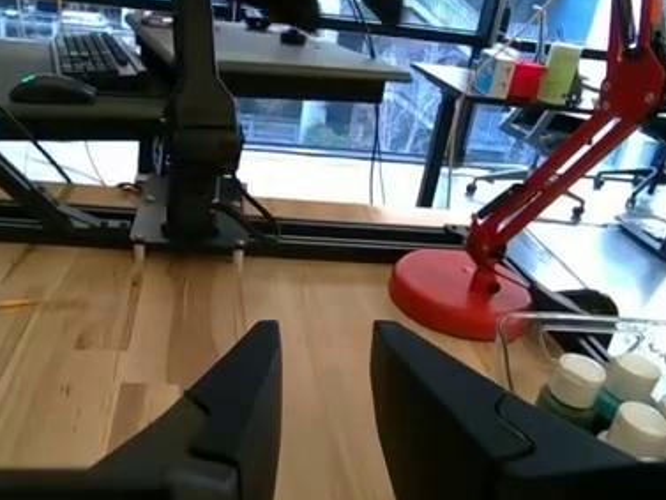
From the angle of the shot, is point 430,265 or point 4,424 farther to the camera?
point 430,265

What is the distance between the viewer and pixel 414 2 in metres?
3.436

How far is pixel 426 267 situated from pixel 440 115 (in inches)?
79.56

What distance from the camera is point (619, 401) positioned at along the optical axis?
0.363 m

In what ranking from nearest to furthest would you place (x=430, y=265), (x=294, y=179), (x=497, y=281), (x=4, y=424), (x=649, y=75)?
(x=4, y=424) < (x=649, y=75) < (x=497, y=281) < (x=430, y=265) < (x=294, y=179)

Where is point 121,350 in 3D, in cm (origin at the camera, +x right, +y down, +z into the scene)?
(-17.5, 8.3, 45.8)

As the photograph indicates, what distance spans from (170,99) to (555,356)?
0.444 meters

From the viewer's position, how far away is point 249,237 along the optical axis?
0.643 meters

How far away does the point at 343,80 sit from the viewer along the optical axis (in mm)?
1070

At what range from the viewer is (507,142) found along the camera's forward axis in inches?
142.62

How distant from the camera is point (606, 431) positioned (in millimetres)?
353

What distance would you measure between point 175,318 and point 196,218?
14.1 centimetres

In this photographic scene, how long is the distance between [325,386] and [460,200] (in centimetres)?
296.9

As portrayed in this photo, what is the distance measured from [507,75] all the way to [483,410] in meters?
2.322

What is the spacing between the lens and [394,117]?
354.0 cm

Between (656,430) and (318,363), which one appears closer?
(656,430)

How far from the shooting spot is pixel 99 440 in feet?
1.219

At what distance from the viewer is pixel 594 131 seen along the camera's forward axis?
44.3 cm

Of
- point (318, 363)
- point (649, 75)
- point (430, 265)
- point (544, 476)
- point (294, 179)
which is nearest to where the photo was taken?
point (544, 476)

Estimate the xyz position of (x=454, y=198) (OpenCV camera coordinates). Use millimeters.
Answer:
(671, -289, 3282)

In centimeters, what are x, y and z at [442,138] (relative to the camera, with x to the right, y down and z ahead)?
(47.0, -48.8, 255.3)

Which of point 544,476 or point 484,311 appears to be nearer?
point 544,476

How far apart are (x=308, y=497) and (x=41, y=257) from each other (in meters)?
0.381
